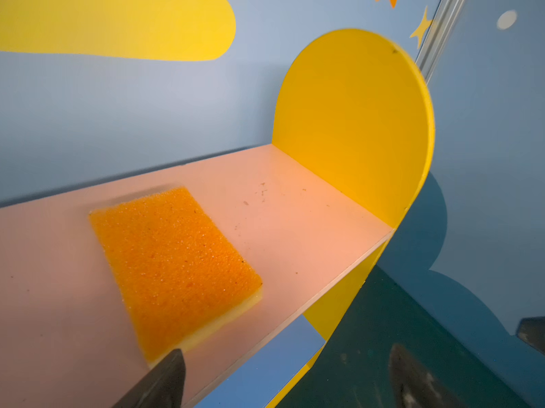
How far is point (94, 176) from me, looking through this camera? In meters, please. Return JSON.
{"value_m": 0.291}
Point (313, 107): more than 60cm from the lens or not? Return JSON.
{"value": false}
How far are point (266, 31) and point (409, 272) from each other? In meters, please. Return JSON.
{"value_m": 0.690}
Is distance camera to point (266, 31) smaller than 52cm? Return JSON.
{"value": true}
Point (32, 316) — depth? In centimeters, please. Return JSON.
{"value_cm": 13.4}
